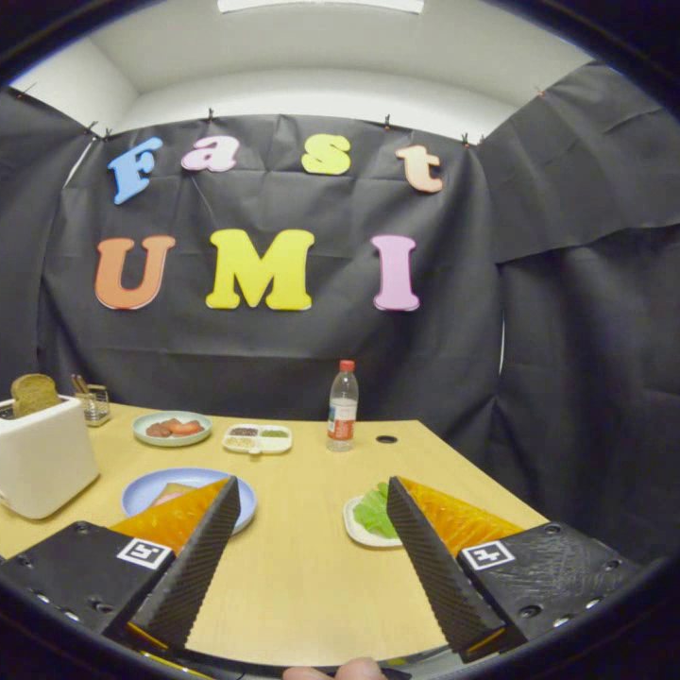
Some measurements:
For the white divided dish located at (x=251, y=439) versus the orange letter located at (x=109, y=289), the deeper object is the orange letter.
